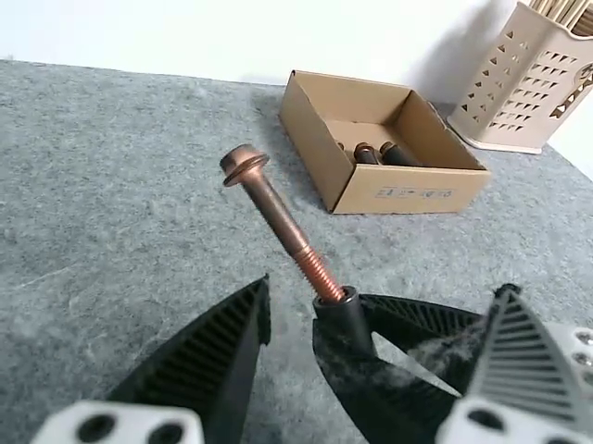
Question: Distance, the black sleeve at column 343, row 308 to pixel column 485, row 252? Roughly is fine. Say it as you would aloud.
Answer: twenty-seven centimetres

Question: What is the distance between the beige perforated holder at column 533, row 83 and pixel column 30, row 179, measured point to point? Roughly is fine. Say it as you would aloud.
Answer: fifty-one centimetres

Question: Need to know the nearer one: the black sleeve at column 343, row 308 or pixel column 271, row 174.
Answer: the black sleeve at column 343, row 308

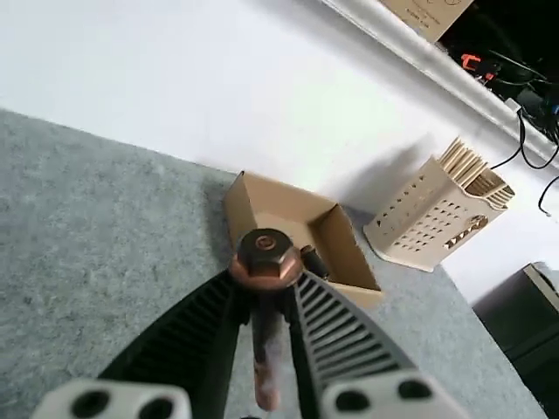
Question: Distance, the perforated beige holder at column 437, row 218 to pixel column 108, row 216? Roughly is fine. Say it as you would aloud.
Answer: forty-three centimetres

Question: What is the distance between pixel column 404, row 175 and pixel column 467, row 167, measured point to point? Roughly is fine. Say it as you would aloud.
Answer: ten centimetres

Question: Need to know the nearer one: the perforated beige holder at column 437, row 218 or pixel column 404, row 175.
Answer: the perforated beige holder at column 437, row 218

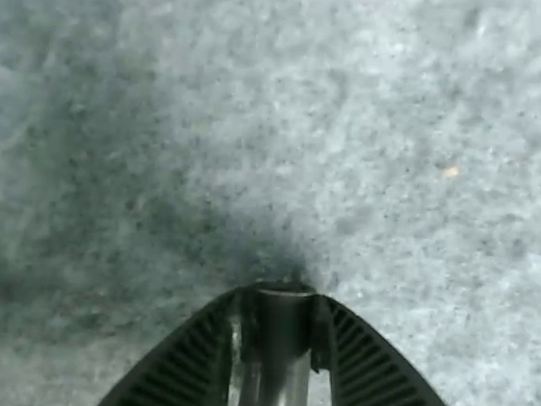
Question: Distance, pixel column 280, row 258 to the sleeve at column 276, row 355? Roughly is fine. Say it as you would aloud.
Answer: three centimetres

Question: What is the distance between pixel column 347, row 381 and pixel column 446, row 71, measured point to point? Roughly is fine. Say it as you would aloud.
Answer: eight centimetres

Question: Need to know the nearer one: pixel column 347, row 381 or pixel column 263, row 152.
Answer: pixel column 347, row 381

